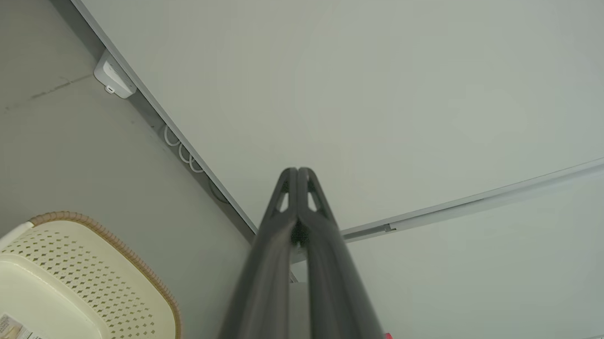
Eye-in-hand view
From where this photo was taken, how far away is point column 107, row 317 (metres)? Roughly 0.463 m
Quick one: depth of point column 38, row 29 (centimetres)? Roughly 52.0 cm
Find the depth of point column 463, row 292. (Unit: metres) Roughly 1.110 m
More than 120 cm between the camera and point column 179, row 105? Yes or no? No
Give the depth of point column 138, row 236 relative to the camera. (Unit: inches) Roughly 23.9 in
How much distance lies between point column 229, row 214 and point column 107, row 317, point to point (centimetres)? Roughly 50.9 cm
